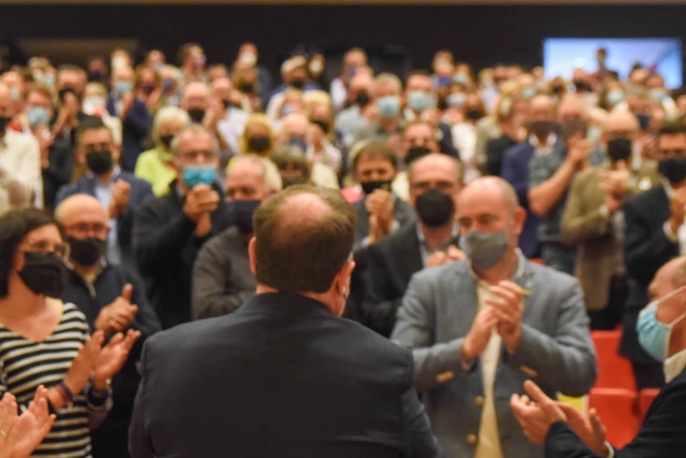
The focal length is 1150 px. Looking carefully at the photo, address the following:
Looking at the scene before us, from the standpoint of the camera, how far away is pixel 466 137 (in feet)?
26.6

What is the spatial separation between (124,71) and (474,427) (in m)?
7.09

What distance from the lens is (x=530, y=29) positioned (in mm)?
15439

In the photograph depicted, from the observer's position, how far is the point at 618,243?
16.9ft

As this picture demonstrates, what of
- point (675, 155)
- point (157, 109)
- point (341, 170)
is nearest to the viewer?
point (675, 155)

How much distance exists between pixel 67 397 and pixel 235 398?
1129mm

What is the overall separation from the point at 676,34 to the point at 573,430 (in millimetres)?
14015

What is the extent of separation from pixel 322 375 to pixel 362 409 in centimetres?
8

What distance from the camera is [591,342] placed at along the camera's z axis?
9.92ft

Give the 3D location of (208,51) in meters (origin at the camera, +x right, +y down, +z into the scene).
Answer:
(-1.78, -2.34, 15.29)

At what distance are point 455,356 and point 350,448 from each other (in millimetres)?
1159

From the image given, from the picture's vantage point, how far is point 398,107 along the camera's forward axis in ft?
23.1

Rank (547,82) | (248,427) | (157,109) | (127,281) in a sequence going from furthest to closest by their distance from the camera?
(547,82), (157,109), (127,281), (248,427)

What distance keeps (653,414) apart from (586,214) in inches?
118

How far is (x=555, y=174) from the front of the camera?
5777 millimetres

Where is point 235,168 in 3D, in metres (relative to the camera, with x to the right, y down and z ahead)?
(-0.38, -0.21, 4.07)

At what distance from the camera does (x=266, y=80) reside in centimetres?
1074

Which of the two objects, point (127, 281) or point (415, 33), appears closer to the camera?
point (127, 281)

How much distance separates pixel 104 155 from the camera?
17.0ft

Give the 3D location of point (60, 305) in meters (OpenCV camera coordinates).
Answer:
(-0.77, 0.21, 3.10)

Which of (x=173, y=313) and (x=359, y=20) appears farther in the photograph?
(x=359, y=20)

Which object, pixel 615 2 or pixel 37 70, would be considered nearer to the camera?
pixel 37 70

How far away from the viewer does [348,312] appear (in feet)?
12.5
